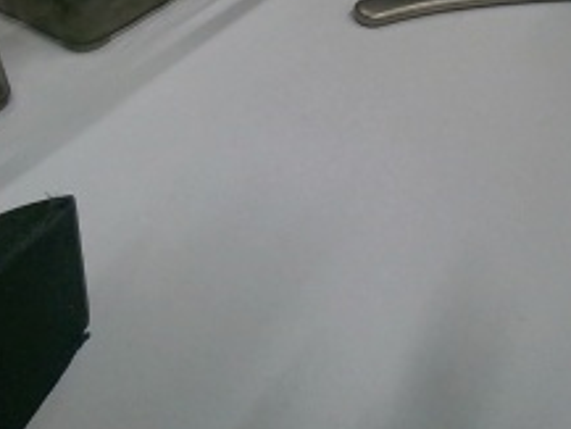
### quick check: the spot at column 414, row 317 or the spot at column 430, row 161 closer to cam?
the spot at column 414, row 317

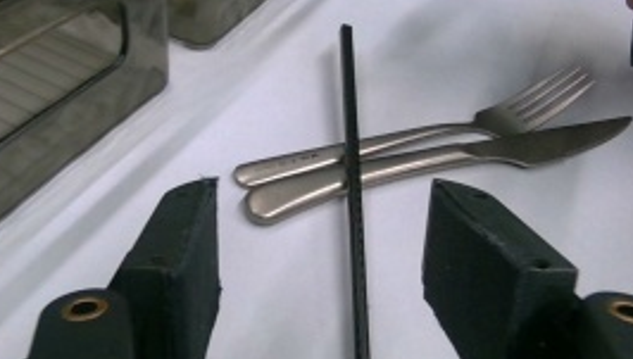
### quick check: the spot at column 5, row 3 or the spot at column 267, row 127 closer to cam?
the spot at column 5, row 3

